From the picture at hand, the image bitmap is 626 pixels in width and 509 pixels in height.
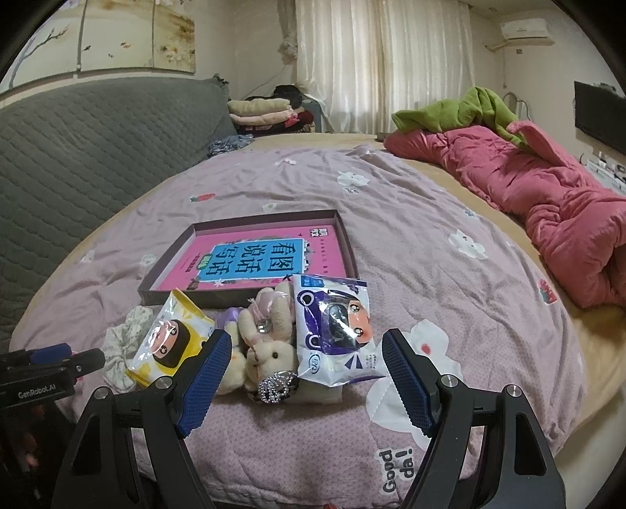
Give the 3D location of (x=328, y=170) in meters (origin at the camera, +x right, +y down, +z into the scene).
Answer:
(0.062, -0.301, 0.704)

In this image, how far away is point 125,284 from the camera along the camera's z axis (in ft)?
1.131

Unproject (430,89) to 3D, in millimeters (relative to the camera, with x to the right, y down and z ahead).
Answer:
(1442, -2113, 2006)

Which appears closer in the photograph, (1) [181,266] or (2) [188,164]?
(1) [181,266]

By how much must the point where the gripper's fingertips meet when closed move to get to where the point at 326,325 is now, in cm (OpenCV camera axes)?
(1.3, 0.9, 6.1)

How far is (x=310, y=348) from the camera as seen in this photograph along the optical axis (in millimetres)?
174

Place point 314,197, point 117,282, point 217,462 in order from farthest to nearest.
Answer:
point 314,197
point 117,282
point 217,462

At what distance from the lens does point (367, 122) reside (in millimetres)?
2399

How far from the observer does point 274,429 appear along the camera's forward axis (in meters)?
0.172

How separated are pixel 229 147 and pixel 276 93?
60.76 inches

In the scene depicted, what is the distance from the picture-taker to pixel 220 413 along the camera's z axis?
184 mm

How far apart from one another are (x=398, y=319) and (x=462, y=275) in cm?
15.2

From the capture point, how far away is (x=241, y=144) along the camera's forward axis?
4.468 feet

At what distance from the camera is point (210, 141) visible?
50.90 inches

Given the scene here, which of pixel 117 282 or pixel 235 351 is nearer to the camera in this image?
pixel 235 351

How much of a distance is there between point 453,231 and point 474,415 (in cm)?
44.7

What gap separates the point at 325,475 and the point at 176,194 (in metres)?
0.789

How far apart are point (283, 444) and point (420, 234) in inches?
15.49

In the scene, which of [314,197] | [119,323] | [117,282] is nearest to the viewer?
[119,323]

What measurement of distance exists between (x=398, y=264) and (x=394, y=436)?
0.246 metres

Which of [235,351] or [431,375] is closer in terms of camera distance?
[431,375]

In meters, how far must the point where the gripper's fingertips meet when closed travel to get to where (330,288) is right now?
0.093

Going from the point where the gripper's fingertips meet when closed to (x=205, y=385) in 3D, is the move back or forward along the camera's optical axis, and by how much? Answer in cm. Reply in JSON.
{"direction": "back", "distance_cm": 4.8}

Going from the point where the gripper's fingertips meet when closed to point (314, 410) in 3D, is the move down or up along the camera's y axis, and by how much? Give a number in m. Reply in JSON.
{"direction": "down", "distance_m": 0.089}

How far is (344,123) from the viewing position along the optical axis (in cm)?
244.2

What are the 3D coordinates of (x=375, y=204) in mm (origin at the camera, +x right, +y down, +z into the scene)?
(147, -140, 509)

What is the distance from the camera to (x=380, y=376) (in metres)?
0.174
